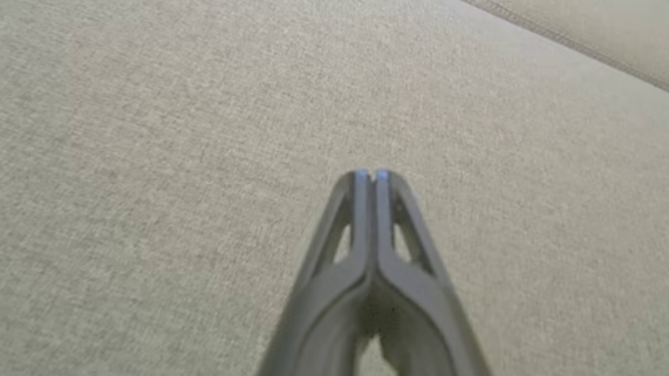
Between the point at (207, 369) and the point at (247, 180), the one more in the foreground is the point at (207, 369).
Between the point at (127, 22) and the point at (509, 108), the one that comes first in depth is the point at (127, 22).
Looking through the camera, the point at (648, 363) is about 21.4 cm away.
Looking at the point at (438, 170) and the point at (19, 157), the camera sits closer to the point at (19, 157).
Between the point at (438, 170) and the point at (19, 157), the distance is 15.6 cm.
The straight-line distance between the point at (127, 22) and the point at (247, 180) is 9.6 cm.
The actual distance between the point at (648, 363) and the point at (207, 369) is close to 16.3 cm.
